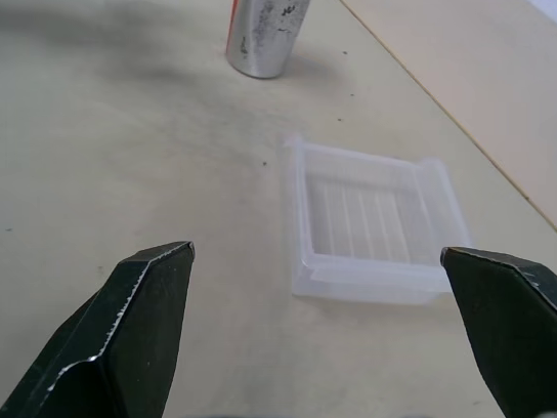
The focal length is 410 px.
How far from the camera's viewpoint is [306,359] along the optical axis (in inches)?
7.82

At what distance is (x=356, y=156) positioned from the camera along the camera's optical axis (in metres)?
0.278

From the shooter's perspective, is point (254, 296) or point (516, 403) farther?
point (254, 296)

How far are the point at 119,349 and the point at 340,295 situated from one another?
17.4 cm

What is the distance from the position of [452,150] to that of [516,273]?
305mm

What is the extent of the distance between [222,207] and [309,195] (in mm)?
59

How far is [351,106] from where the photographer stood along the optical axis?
1.135 ft

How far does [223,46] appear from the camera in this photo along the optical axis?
344 millimetres

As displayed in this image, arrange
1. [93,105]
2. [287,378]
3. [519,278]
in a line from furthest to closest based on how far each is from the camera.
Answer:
[93,105], [287,378], [519,278]

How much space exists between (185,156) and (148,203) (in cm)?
4.5

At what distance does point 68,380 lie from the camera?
5.6cm

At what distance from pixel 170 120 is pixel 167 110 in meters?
0.010

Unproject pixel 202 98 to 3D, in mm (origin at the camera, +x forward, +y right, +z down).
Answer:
(297, -55, -80)

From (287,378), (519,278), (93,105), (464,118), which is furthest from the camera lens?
(464,118)

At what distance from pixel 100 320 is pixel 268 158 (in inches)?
8.83

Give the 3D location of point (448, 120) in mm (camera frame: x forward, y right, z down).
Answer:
(379, 161, -84)

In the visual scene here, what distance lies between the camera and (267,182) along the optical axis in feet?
0.871

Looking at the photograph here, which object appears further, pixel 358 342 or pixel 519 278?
pixel 358 342

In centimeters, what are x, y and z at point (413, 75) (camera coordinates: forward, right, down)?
(41.0, 13.7, -13.6)

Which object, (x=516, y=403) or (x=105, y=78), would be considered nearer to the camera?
(x=516, y=403)

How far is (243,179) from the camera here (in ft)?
0.858

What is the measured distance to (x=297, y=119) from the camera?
1.030 ft

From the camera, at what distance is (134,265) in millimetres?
76
